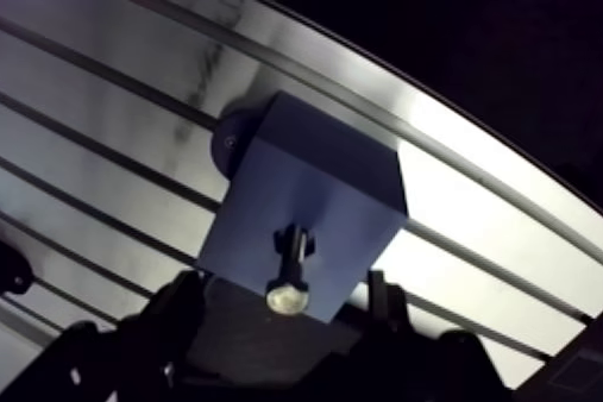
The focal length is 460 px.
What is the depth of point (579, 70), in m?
1.11
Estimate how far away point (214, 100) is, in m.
0.23
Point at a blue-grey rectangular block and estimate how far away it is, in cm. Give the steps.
Position in the image: (316, 177)
Opposite edges: (233, 175), (382, 250)
Size in the image = sqrt((382 - 233)**2 + (250 - 175)**2) = 167 px
Real size ~ 7.3 cm
Distance = focal length * real size / size in the image = 460 * 7.3 / 167 = 20.1 cm
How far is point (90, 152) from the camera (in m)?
0.25
